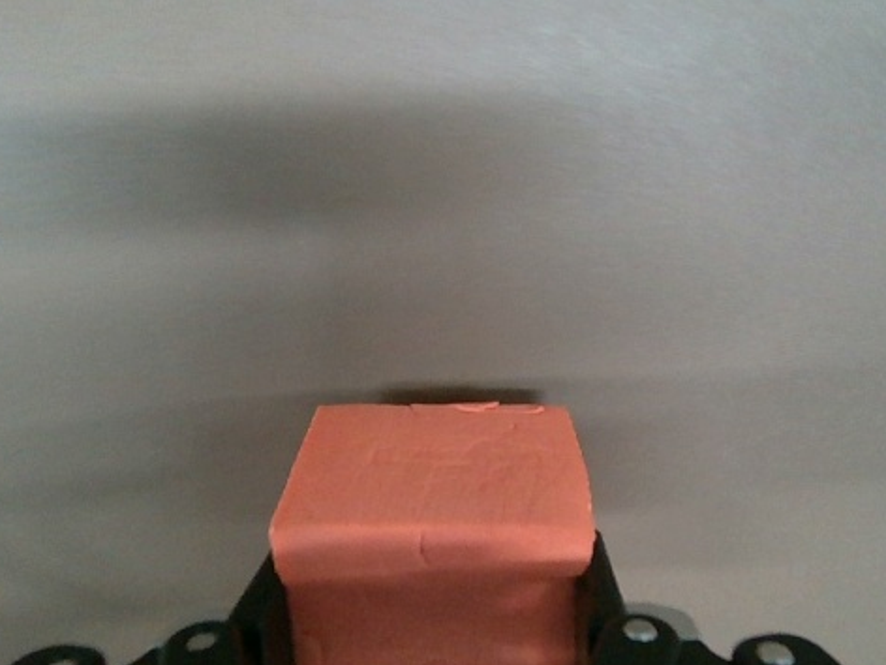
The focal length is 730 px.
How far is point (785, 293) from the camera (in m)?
0.193
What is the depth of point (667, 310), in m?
0.193
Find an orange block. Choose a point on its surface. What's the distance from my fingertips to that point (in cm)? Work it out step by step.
Where the fingertips would meet: at (441, 566), depth ≈ 16.4 cm
Orange block: at (432, 525), depth ≈ 13.6 cm
Ahead = object depth - fingertip depth = 13.6 - 16.4 = -2.8 cm
Right of the fingertips ≈ 0.0 cm
Down from the fingertips ≈ -1.8 cm
Distance = √(ahead² + right² + down²) = √((-2.8)² + 0.0² + (-1.8)²) = 3.3 cm
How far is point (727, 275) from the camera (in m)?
0.191
